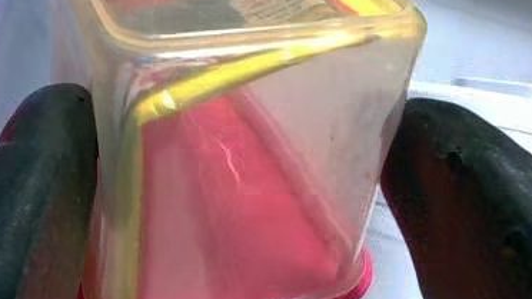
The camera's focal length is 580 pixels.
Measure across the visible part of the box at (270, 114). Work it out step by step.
True size ≈ 4.6 cm
Opposite edges: (99, 127), (401, 105)
Apparent size = √((401 − 99)² + (127 − 105)²) = 303 px
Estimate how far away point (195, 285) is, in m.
0.096
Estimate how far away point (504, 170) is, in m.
0.069
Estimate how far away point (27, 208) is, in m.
0.064
